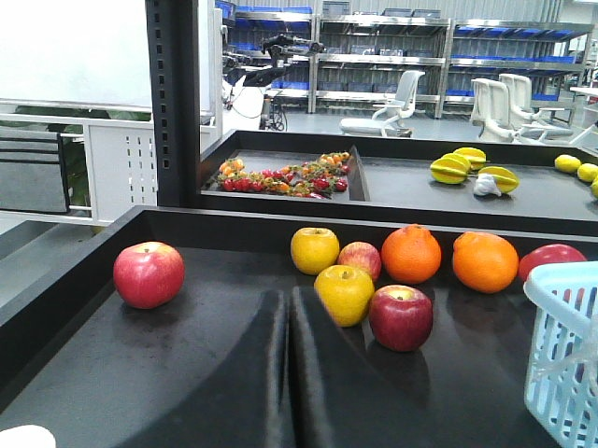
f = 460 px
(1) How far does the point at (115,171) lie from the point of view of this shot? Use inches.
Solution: 76.8 inches
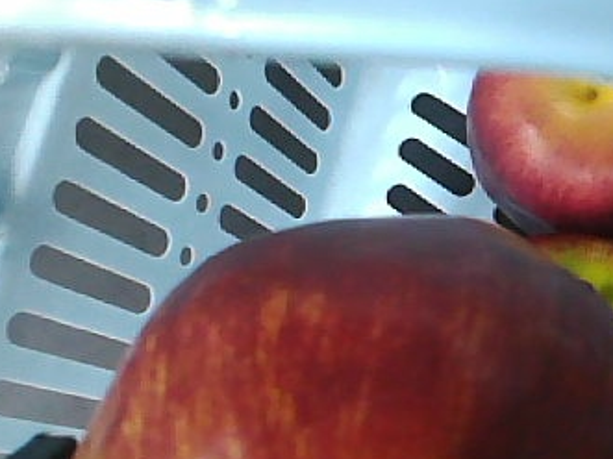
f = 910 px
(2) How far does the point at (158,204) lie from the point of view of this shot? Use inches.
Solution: 10.1 inches
